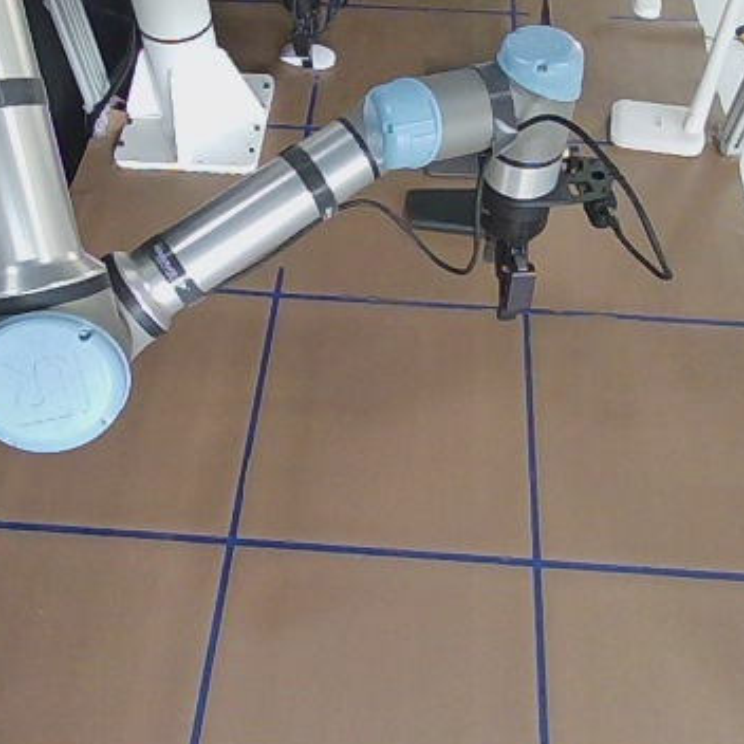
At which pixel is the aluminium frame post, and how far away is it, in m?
(732, 138), 1.409 m
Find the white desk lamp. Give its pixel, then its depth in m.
(662, 127), 1.448 m
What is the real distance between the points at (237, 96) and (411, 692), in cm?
101.5
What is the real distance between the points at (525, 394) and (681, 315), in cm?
29.7
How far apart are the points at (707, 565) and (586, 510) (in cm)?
16.2
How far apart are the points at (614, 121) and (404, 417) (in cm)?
75.1
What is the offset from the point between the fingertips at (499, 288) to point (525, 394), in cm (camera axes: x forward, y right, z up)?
22.1, 7.2, -14.6
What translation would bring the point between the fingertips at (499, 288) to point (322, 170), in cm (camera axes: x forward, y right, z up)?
-15.6, -20.0, 11.0
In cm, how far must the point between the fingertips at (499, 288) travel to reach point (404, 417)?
28.5
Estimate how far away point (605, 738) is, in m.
0.891
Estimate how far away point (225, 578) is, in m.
0.998
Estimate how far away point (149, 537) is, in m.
1.026
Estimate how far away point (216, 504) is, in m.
1.052
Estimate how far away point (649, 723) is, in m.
0.898
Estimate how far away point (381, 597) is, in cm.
98.2
